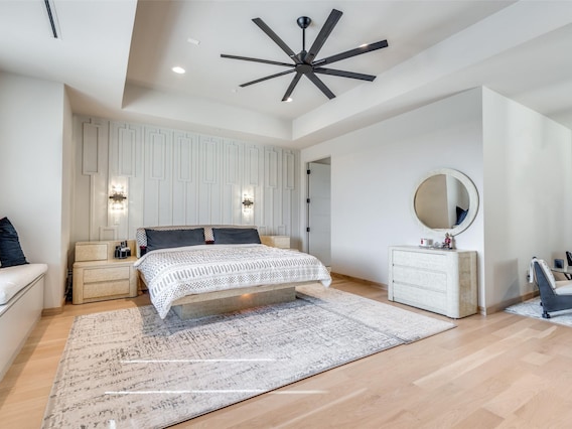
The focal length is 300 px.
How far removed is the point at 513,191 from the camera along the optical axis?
13.1 ft

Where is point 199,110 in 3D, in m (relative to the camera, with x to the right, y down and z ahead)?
(-1.45, -1.75, 5.02)

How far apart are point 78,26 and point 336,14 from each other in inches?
85.4

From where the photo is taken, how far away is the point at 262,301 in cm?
389

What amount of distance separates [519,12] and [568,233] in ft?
14.4

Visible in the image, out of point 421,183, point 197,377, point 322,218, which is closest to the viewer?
point 197,377

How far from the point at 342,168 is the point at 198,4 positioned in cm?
378

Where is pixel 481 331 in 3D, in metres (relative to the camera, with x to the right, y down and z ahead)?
(2.03, 1.22, 3.04)

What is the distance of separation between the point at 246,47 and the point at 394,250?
3214 mm

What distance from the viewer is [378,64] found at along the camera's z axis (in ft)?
12.4

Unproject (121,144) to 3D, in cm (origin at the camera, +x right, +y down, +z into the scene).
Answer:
(-273, -116, 497)

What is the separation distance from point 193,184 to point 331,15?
3978 millimetres

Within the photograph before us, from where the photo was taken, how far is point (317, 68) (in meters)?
2.99

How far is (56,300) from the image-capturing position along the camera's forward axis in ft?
11.8

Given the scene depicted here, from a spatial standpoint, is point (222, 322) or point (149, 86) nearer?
point (222, 322)

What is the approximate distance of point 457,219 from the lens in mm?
3889

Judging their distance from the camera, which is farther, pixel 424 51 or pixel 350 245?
pixel 350 245

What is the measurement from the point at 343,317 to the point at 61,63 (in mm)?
4109

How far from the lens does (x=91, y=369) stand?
228 cm

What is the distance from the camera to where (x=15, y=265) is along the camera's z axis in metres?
3.19

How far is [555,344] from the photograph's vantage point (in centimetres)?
272

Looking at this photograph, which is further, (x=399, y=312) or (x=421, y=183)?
(x=421, y=183)

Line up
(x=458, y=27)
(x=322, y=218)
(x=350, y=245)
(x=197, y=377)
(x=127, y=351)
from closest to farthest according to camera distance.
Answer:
1. (x=197, y=377)
2. (x=127, y=351)
3. (x=458, y=27)
4. (x=350, y=245)
5. (x=322, y=218)
